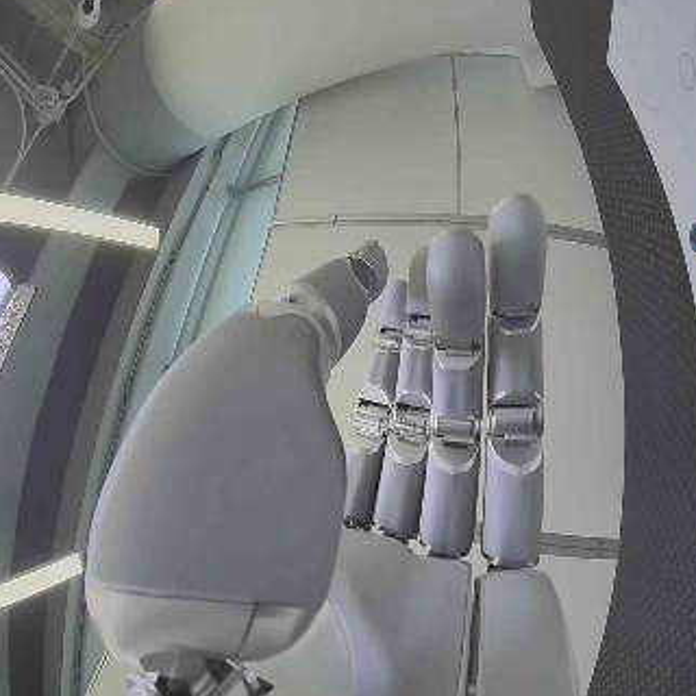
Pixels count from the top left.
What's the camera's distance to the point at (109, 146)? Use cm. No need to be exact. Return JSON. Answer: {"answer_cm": 123}
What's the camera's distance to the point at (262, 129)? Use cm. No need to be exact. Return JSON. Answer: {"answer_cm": 211}
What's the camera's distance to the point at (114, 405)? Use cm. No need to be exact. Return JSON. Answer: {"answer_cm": 112}
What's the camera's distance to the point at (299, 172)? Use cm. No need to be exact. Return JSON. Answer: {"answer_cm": 142}
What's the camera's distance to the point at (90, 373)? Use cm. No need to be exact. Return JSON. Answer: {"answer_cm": 118}
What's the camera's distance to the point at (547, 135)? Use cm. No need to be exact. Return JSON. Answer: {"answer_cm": 110}
